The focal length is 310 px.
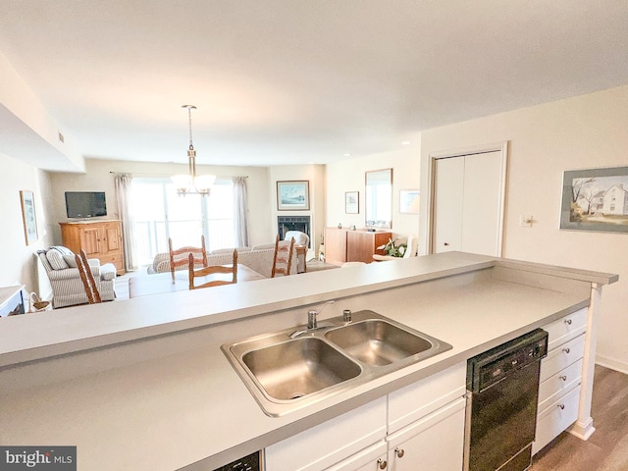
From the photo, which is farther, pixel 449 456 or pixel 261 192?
pixel 261 192

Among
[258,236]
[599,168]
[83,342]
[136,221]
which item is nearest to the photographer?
[83,342]

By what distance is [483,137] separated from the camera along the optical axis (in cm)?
348

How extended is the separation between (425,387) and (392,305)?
62 centimetres

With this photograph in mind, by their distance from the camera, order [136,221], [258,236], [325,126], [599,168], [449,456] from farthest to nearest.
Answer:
[258,236] > [136,221] > [325,126] > [599,168] > [449,456]

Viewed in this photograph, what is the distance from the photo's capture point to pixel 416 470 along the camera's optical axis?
1175 millimetres

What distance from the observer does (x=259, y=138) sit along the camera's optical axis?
4449mm

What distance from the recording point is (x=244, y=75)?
7.32 ft

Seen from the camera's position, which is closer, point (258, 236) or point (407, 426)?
point (407, 426)

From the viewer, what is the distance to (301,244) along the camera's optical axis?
5777 mm

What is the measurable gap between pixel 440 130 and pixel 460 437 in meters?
3.55

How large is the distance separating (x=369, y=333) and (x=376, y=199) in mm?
5114

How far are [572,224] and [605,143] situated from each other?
72 cm

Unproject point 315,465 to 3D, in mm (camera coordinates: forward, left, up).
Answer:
(917, -4, -684)

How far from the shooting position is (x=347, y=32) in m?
1.70

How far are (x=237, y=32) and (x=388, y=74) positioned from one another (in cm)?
111

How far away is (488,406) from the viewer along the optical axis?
135 centimetres

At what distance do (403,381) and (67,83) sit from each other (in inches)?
118

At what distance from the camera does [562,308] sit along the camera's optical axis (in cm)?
166

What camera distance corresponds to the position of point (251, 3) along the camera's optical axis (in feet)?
4.72

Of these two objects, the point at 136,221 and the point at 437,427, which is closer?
the point at 437,427

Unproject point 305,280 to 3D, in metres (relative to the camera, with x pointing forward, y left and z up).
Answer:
(1.77, 0.05, -0.26)

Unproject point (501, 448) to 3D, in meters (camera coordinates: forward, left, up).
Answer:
(1.45, -0.88, -1.00)
